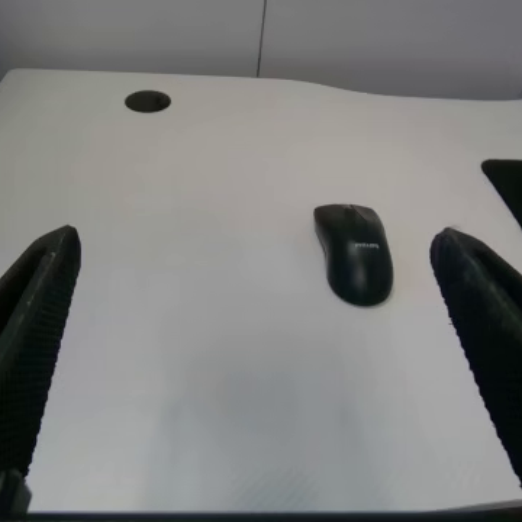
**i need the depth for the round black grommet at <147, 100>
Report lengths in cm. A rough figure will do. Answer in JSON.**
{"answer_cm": 60}

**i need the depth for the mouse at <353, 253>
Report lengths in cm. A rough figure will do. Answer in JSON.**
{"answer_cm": 39}

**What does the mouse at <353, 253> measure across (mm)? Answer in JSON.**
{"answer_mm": 51}

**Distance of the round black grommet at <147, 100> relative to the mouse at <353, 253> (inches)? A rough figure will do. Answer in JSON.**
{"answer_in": 14}

